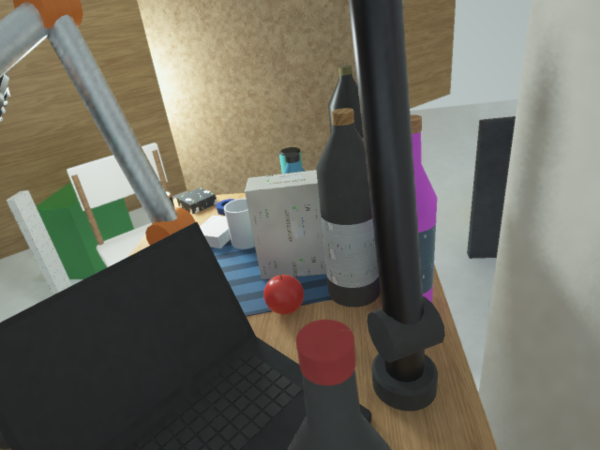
The mug at pixel [239, 224] is how far from the camera? In centimeters, please.
85.6cm
From where this photo was taken, how far away is the bottle at pixel [347, 216]? In centimeters, please.
60.5cm
Which of the two, the box at pixel [197, 201] or the surface at [486, 130], is further from the camera?
the surface at [486, 130]
